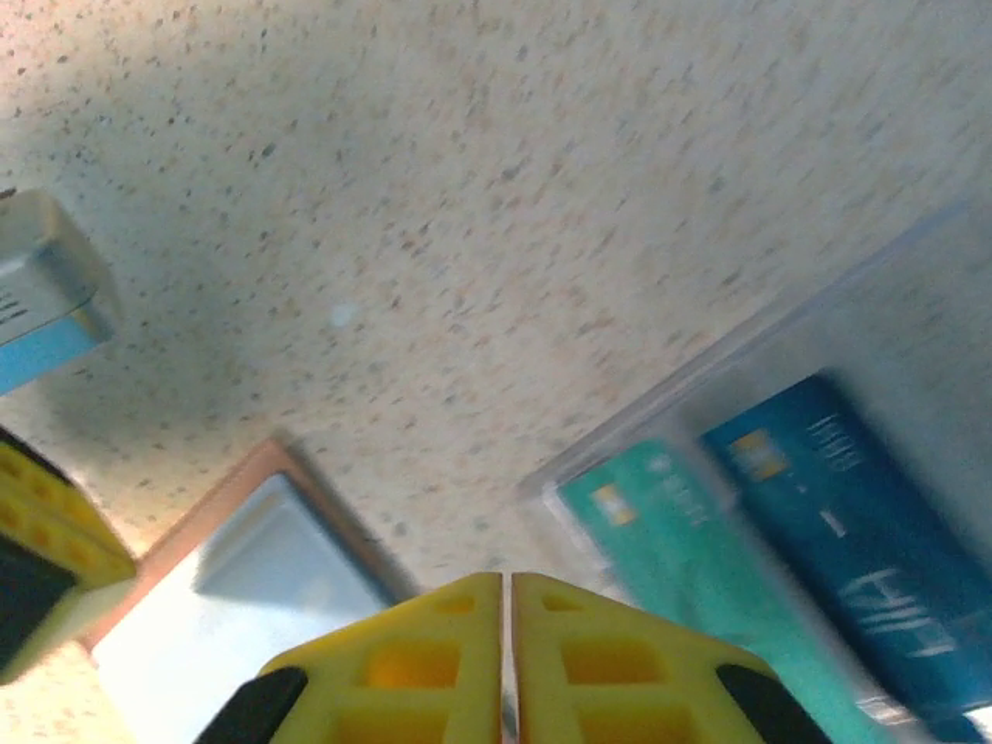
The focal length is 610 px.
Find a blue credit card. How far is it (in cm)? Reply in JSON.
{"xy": [828, 496], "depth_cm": 12.9}
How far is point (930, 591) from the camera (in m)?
0.122
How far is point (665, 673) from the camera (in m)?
0.063
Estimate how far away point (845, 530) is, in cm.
12.9
